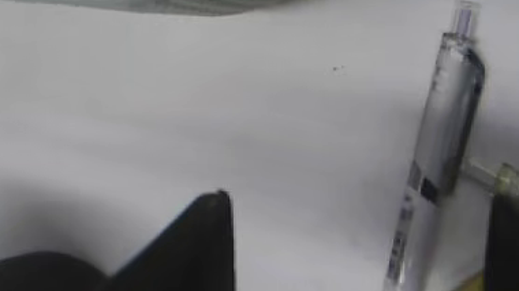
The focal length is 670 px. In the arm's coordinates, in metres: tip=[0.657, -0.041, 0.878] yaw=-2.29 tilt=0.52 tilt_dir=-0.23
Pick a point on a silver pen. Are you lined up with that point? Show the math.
Silver pen: pixel (460, 73)
Where the gripper would land: (429, 200)
Gap right in the picture ~ 0.010 m
Gap up in the picture ~ 0.039 m
Picture right, in the arm's axes = (cos(yaw), sin(yaw)) = (cos(-2.29), sin(-2.29)) = (-0.659, -0.752)
Picture up, in the arm's axes = (-sin(yaw), cos(yaw)) = (0.752, -0.659)
Move = gap right * picture right + gap up * picture up = 0.010 * (-0.659, -0.752) + 0.039 * (0.752, -0.659) = (0.023, -0.033) m
Target = tip + move = (0.657, -0.041) + (0.023, -0.033) = (0.680, -0.074) m
Length of the move = sqrt(0.023**2 + (-0.033)**2) = 0.040 m
Lined up (within 0.02 m)? 0.040 >= 0.02, so no
